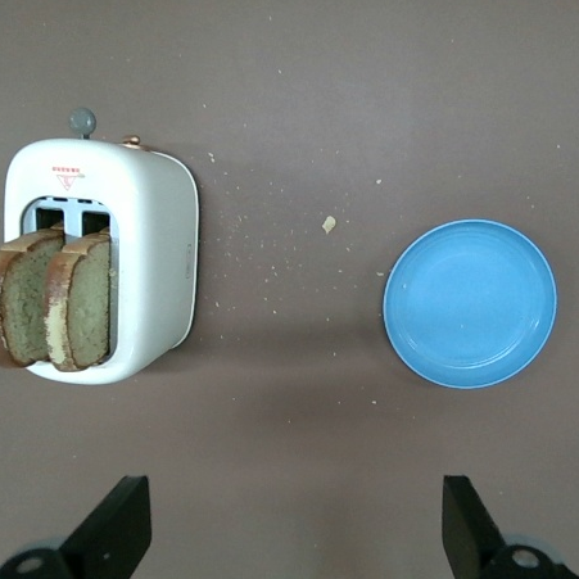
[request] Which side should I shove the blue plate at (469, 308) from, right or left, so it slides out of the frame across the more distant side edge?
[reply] right
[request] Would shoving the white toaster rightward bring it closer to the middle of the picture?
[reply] yes
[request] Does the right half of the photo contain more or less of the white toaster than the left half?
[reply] less
